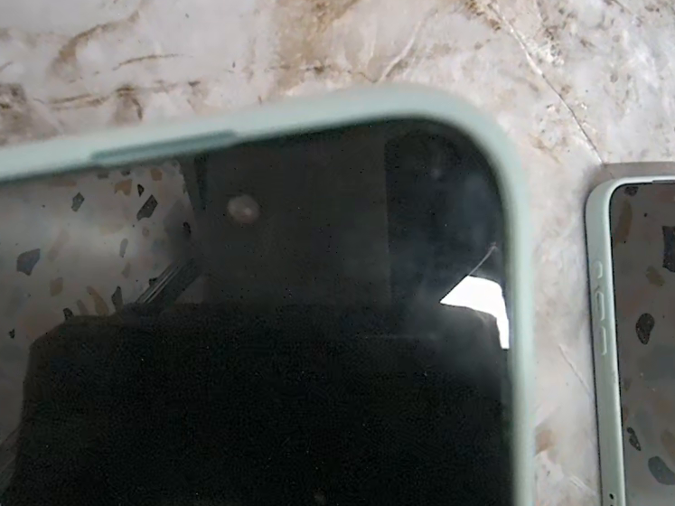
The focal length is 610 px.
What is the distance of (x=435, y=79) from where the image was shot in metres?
0.247

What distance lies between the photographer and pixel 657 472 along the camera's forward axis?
0.275m

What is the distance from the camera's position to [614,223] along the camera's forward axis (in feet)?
0.892

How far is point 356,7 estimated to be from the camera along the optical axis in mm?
233

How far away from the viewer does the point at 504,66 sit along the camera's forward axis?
0.264 m

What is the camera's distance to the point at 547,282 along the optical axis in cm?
26.7

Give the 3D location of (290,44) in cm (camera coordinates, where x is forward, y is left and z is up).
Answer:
(21.9, 1.8, 6.8)

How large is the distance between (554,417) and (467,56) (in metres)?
0.144

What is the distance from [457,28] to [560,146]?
0.217 ft

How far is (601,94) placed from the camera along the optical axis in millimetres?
289

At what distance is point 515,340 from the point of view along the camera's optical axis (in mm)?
73

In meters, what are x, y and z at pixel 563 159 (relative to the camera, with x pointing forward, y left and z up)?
(0.276, -0.094, 0.036)

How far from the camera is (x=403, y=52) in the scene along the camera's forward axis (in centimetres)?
24.1

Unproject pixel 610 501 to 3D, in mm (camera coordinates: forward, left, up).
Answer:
(269, -116, -101)
